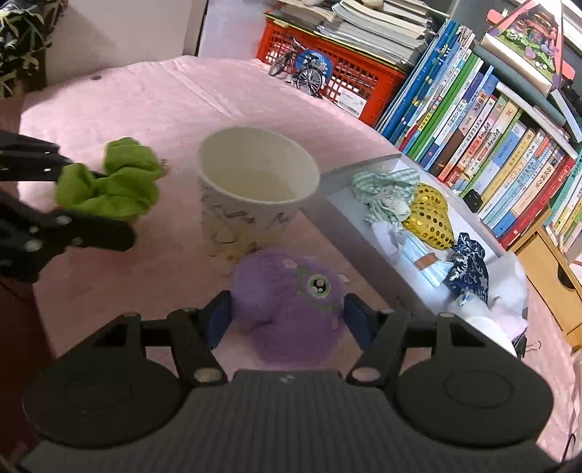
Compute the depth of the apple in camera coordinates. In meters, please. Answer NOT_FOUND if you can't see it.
NOT_FOUND
Does the photo show a scrunchie? Yes or no?
yes
Report the depth value at the spot at 294,47. In meters, please.
0.506 meters
Can the camera see the purple plush toy right now? Yes or no?
yes
Could you estimate how far the grey tray at 349,226 is from the camera in meters? Answer NOT_FOUND if you can't see it.
0.227 meters
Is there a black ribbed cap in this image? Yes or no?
no
